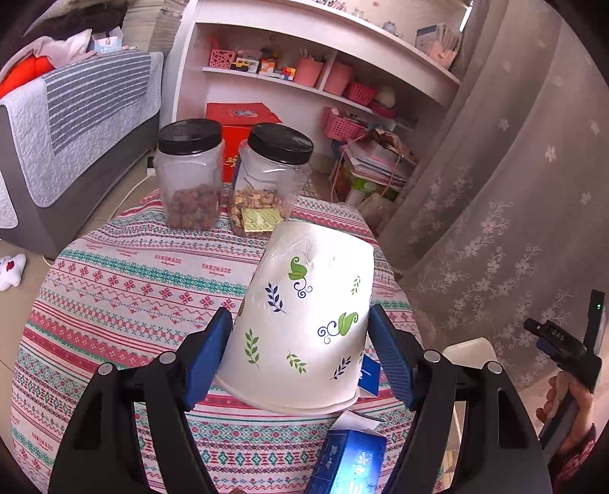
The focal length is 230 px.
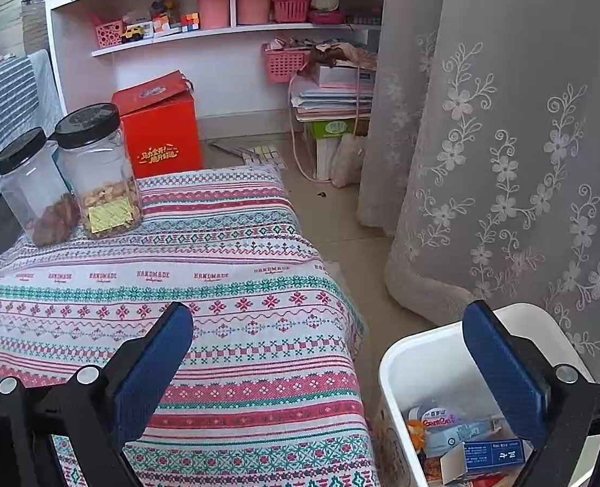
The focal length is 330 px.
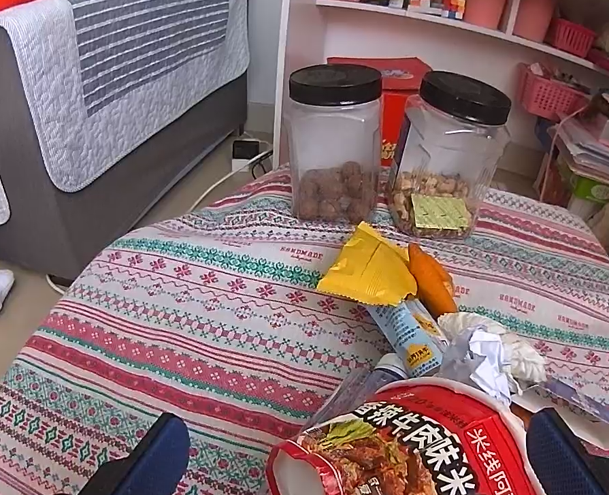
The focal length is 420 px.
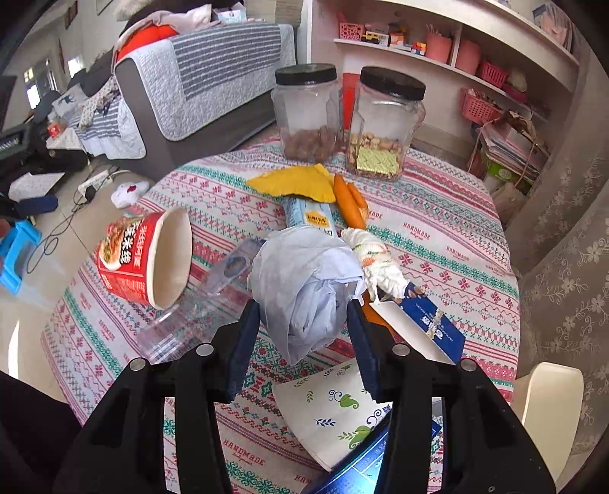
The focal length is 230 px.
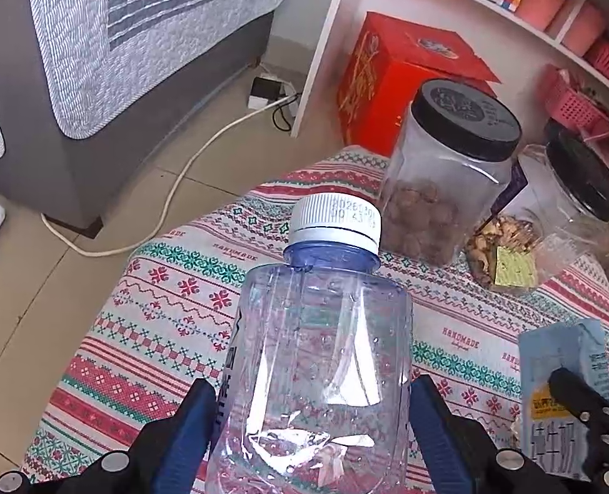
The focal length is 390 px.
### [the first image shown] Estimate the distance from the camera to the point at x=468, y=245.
About 0.447 m from the camera.

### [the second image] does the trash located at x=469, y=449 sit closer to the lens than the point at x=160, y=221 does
Yes.

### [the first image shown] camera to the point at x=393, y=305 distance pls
I'd estimate 0.371 m.

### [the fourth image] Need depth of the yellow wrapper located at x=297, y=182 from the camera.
0.252 m.

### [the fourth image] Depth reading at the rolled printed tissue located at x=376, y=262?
Looks like 0.197 m.

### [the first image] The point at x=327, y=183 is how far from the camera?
It's about 1.167 m away.

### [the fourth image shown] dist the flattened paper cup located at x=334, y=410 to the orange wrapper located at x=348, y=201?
Approximately 0.216 m.

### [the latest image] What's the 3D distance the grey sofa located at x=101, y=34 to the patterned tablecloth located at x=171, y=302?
I'd say 0.356 m.

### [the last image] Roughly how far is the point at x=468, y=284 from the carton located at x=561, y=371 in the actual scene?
About 0.196 m apart.

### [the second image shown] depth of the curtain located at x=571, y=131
I'd say 0.253 m.

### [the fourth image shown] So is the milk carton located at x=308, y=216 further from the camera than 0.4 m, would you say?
No.

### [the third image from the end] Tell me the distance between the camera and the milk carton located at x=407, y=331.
Approximately 0.273 m.

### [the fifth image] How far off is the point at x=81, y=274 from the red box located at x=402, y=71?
Looks like 0.680 m.

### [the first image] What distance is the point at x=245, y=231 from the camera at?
It's roughly 0.361 m from the lens.

